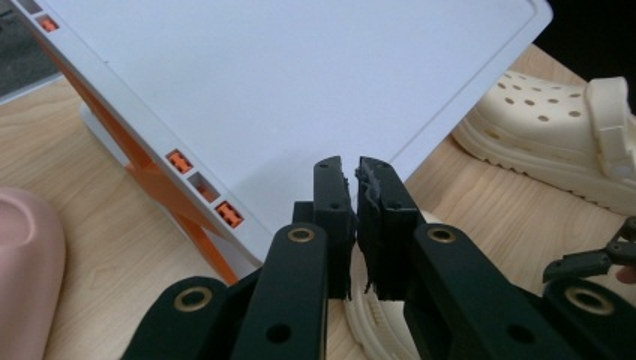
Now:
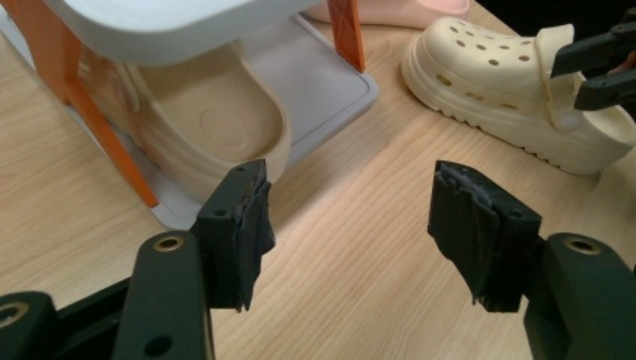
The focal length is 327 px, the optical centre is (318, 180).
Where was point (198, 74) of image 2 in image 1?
hidden
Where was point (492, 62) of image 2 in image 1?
[542, 118]
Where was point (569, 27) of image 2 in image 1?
[621, 82]
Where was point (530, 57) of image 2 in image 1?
[581, 113]
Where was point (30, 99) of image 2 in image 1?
[119, 190]
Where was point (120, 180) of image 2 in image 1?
[206, 264]
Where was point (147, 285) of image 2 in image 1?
on the gripper
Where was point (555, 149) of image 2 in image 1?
[604, 193]
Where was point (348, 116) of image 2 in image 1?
hidden
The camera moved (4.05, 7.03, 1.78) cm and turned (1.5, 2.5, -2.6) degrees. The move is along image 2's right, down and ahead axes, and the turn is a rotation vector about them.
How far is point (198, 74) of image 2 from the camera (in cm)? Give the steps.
In image 1: hidden, so can't triangulate
Depth by eye ~ 24.8 cm
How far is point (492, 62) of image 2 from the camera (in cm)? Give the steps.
In image 1: (542, 118)
Lens distortion: small
With the camera's turn undone = (542, 118) rotated by (-1.5, -2.5, 2.6) degrees = (523, 138)
Shift in y = 138 - 62 = 76 px
Pixels from centre = 138 - 180 = -42 px
Depth = (focal length * move down - pixels from centre * move ahead) / shift = (327 * 7.03 - (-42) * 1.78) / 76 = (2298.81 - (-74.76)) / 76 = 2373.57 / 76 = 31.2 cm
